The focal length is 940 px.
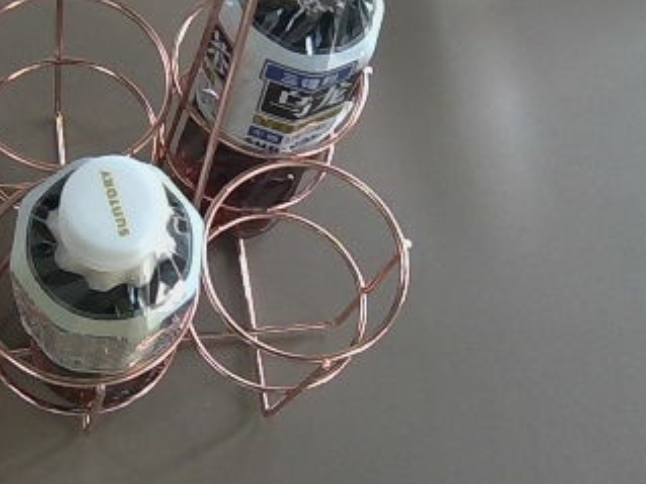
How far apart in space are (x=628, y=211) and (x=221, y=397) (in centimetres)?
27.3

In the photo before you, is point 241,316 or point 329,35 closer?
point 329,35

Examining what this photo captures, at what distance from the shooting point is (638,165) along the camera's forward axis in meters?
0.592

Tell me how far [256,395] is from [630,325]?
22.1cm

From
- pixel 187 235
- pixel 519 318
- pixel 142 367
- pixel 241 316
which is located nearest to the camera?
pixel 187 235

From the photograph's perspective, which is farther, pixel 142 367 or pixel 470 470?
pixel 470 470

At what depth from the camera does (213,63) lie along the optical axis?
37.4 centimetres

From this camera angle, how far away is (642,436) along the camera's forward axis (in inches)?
20.61

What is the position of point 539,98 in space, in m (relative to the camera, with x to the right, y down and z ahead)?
(0.131, -0.088, 0.590)

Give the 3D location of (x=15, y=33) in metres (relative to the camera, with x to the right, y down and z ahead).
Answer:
(-0.171, -0.116, 0.511)

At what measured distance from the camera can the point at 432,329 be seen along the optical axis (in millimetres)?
513

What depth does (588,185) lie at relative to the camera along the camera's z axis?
1.890ft

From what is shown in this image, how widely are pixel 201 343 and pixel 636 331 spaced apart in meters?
0.248

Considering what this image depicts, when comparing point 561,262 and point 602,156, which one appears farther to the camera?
point 602,156

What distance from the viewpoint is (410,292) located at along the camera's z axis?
0.518 metres

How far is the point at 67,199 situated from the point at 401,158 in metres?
0.314

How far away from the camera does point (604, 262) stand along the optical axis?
55.9 centimetres

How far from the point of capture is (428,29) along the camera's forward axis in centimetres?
58.8

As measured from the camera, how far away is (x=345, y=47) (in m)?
0.349

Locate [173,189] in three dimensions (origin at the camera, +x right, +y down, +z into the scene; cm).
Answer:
(-4.9, -1.7, 30.2)

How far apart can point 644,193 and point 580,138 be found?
5.0cm

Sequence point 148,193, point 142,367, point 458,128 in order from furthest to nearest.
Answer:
1. point 458,128
2. point 142,367
3. point 148,193

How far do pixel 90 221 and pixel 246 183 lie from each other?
0.170 metres
